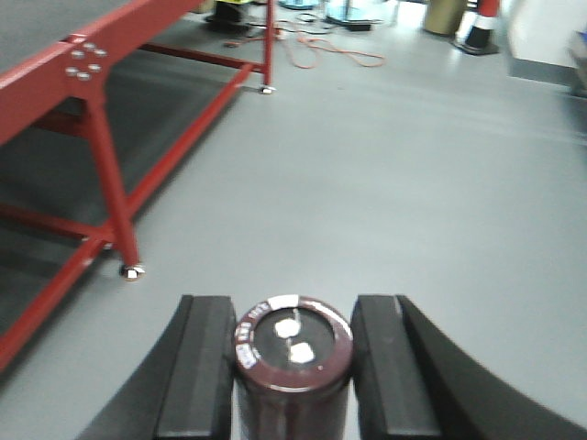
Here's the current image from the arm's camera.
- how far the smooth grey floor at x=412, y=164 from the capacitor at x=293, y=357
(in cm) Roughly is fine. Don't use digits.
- one hundred ninety-seven centimetres
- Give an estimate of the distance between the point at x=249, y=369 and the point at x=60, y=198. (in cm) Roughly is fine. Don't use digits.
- one hundred eighty-two centimetres
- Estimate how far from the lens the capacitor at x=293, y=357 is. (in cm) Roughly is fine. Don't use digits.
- eleven centimetres
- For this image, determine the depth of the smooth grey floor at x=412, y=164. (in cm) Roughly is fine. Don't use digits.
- two hundred centimetres
